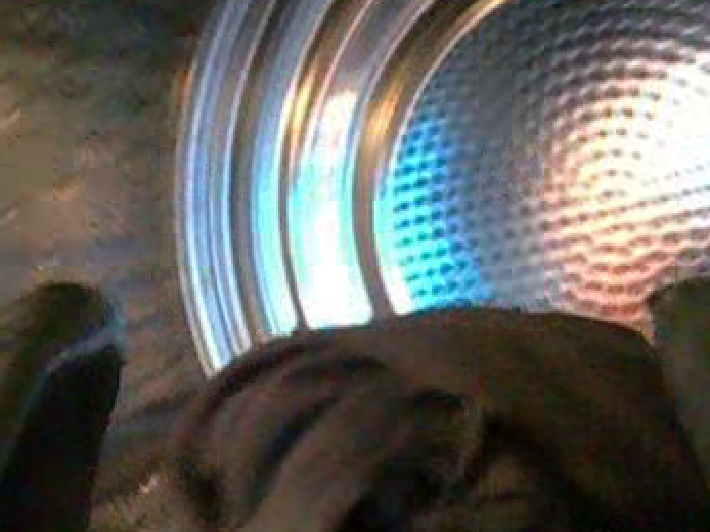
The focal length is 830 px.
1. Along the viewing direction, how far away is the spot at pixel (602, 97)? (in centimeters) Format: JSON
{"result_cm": 51.4}
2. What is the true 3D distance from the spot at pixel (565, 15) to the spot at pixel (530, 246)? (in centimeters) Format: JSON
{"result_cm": 14.6}
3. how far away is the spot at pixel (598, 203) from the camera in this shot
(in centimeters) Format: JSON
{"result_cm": 52.2}
